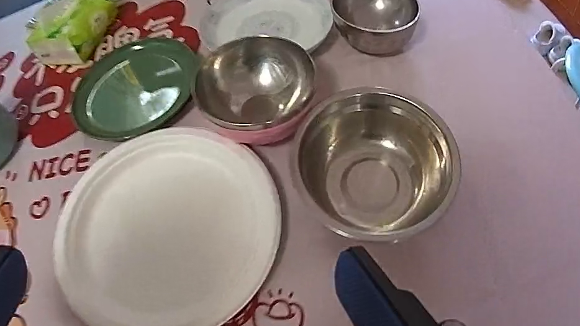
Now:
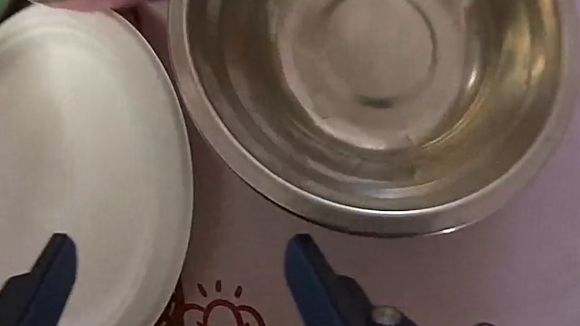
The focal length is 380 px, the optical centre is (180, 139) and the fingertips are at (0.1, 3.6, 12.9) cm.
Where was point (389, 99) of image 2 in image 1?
[374, 208]
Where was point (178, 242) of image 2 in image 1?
[261, 272]
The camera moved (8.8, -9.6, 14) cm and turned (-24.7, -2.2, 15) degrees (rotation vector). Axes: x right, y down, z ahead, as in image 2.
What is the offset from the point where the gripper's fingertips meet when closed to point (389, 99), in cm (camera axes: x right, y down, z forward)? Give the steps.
Same point in image 1: (374, 208)
Lens distortion: large, but it has little effect on this depth
With the camera's turn undone = (374, 208) rotated by (24.7, 2.2, -15) degrees = (392, -16)
Disparity in y = -16 - 99 = -115 px
Pixels from centre = -16 - 139 = -155 px
Depth = (focal length × move down - pixels from centre × move ahead) / disparity = (380 × (-9.6) - (-155) × 14) / (-115) = (-3648 - (-2170)) / (-115) = -1478 / (-115) = 12.9 cm
Right of the camera ≈ 8.0 cm
Down from the camera ≈ -1.6 cm
From the fingertips = (right, down, depth) - fingertips = (8.0, -1.6, 12.9) - (0.1, 3.6, 12.9) = (7.9, -5.2, 0.0) cm
Between the fingers? no
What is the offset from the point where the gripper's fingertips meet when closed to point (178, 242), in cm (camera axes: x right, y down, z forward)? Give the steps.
Same point in image 1: (261, 272)
Lens distortion: small
With the camera's turn undone = (261, 272) rotated by (24.7, 2.2, -15) degrees = (282, 79)
Disparity in y = 79 - 242 = -163 px
Pixels from centre = 79 - 139 = -60 px
Depth = (focal length × move down - pixels from centre × move ahead) / disparity = (380 × (-9.6) - (-60) × 14) / (-163) = (-3648 - (-840)) / (-163) = -2808 / (-163) = 17.2 cm
Right of the camera = (x - centre x) × depth / focal length = (178 - 180) × 17.2 / 380 = -0.1 cm
Down from the camera = (y - centre y) × depth / focal length = (242 - 139) × 17.2 / 380 = 4.7 cm
From the fingertips = (right, down, depth) - fingertips = (-0.1, 4.7, 17.2) - (0.1, 3.6, 12.9) = (-0.2, 1.1, 4.3) cm
Between the fingers? no
